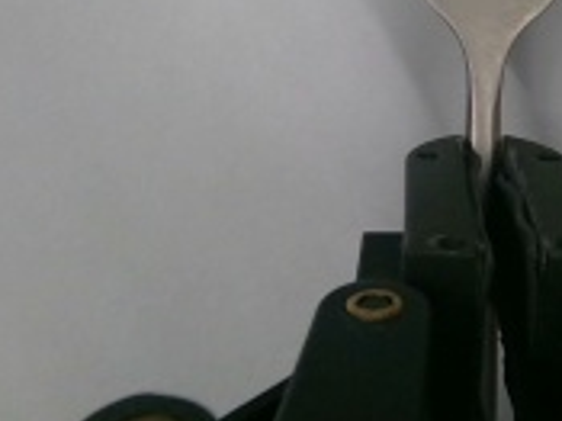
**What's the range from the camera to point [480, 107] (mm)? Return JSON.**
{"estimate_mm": 93}

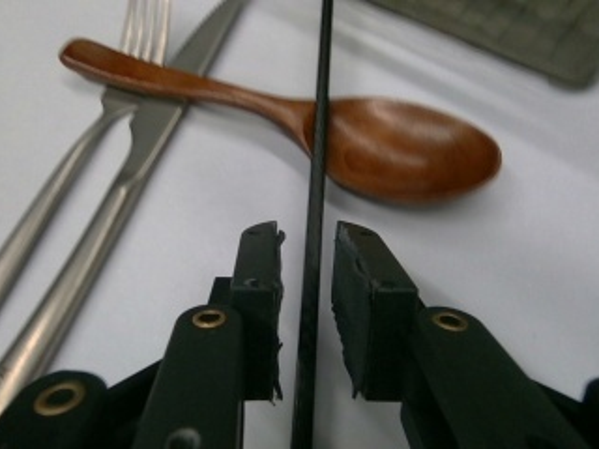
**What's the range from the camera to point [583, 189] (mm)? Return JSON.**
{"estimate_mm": 147}

